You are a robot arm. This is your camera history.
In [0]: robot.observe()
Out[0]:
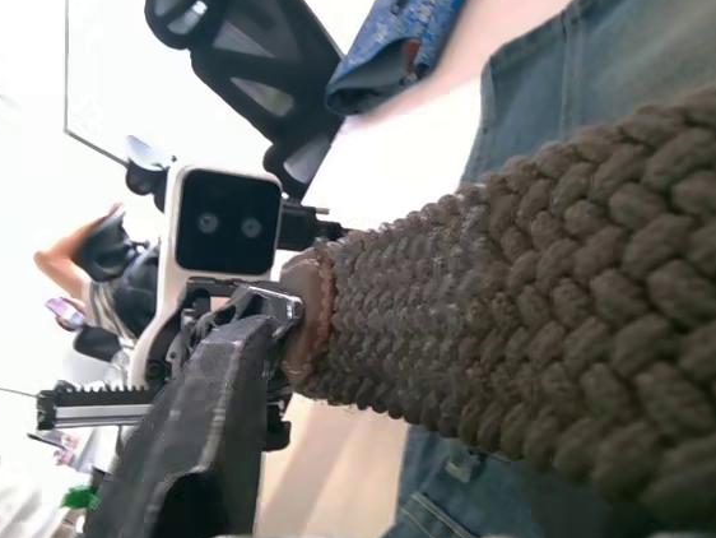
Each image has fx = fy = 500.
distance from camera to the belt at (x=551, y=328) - 0.07 meters.
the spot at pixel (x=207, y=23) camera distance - 1.09 meters.
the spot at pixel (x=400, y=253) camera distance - 0.09 meters.
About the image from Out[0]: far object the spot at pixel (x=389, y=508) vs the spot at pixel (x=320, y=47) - The spot at pixel (x=320, y=47).
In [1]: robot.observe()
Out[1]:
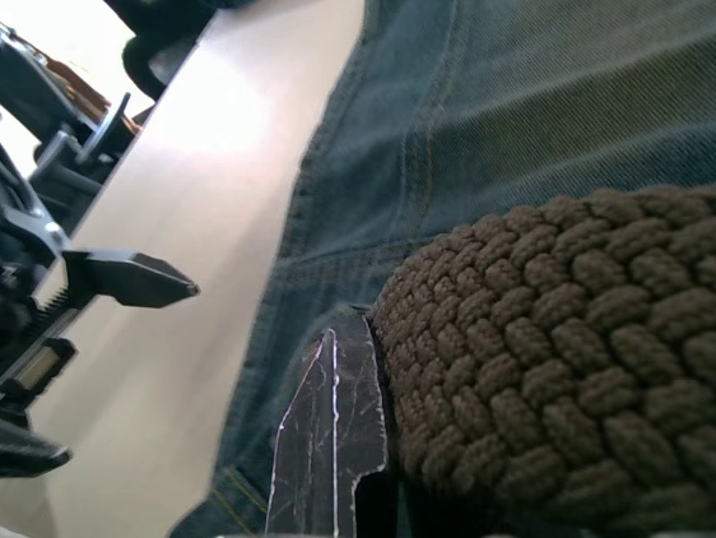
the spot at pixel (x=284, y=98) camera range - 0.34 meters.
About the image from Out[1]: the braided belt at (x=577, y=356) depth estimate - 0.06 meters.
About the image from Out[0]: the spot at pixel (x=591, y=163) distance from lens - 0.07 meters.
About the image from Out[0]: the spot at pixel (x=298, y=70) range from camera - 1.11 meters.
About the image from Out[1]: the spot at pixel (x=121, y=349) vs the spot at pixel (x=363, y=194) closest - The spot at pixel (x=363, y=194).
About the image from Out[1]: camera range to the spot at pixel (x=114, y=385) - 0.30 meters.
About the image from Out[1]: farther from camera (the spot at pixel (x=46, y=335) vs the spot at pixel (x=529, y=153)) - The spot at pixel (x=46, y=335).
